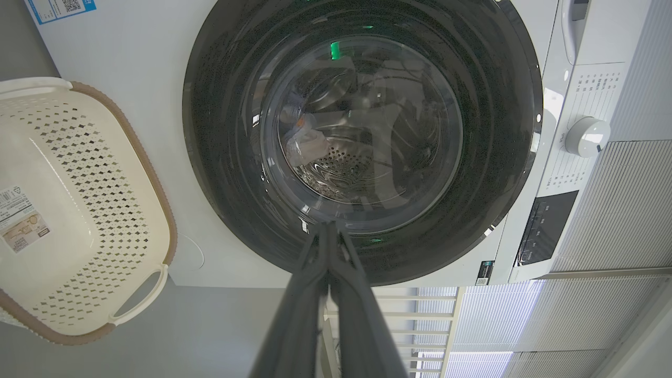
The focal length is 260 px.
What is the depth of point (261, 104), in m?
0.332
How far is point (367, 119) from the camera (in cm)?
36.4
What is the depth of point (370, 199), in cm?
41.2
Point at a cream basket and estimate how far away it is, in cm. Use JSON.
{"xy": [69, 210], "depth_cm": 36.7}
